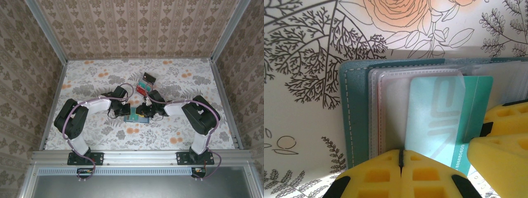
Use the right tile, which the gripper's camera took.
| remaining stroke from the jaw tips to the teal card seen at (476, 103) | 1.7 centimeters |
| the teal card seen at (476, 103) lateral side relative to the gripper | right |
